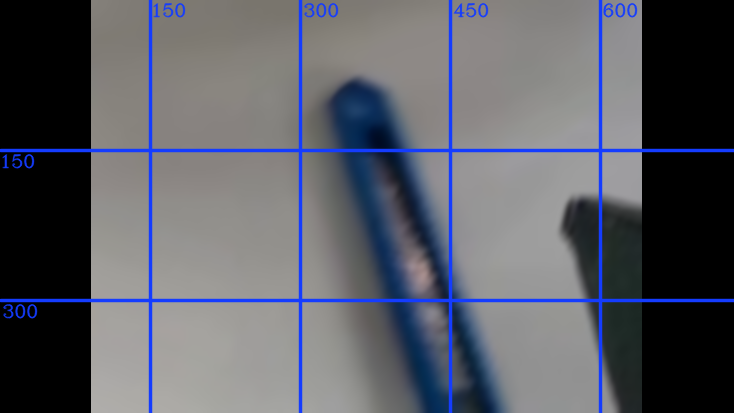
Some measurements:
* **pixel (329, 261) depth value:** 153 mm
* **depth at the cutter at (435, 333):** 151 mm
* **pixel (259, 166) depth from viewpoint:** 156 mm
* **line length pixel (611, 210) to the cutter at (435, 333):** 62 mm
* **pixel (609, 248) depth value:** 95 mm
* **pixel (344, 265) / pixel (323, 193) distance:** 14 mm
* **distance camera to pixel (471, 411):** 148 mm
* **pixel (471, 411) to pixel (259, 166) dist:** 57 mm
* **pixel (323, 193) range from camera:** 158 mm
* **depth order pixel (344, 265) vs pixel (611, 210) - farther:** pixel (344, 265)
